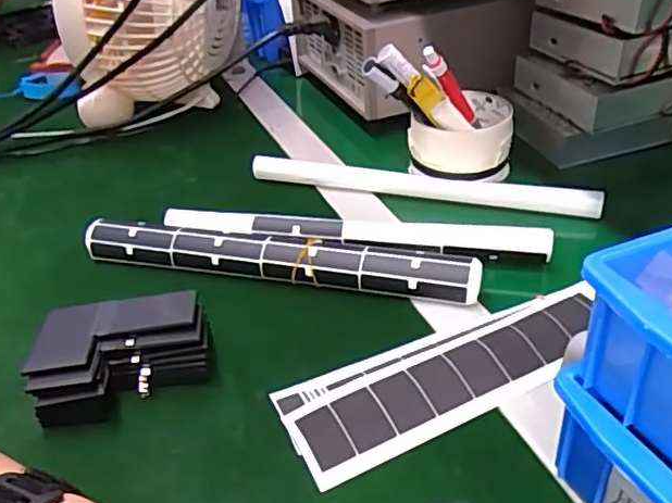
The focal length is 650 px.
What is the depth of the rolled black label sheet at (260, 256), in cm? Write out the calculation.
Edges: (85, 236), (482, 284)
True size ≈ 29.1 cm
Size in pixels = √((482 - 85)² + (284 - 236)²) = 400 px
Distance = focal length × true size / size in pixels = 650 × 29.1 / 400 = 47.3 cm
